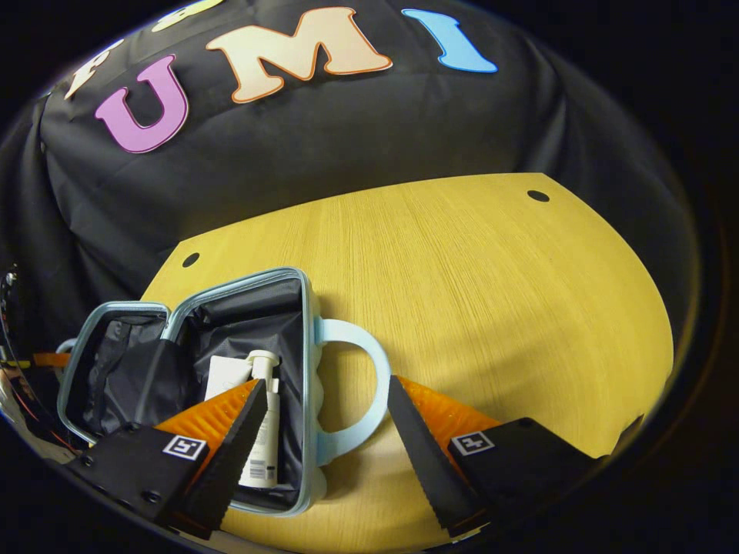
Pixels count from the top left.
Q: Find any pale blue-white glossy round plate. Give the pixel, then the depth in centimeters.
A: I can't see the pale blue-white glossy round plate here.
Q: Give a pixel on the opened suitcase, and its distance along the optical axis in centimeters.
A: (234, 288), 30 cm
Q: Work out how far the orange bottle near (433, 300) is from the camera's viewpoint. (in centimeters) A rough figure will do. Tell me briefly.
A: No orange bottle in view, so I can't say.
